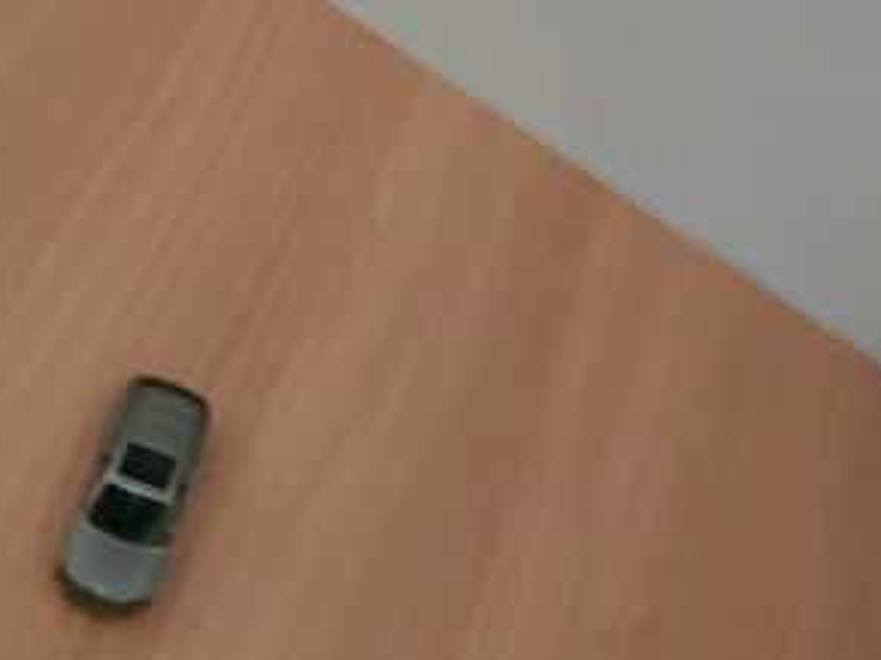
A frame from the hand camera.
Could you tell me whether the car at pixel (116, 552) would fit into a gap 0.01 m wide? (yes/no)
No
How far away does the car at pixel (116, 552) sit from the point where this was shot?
11.8 in
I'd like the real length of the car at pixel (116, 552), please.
2.5 in
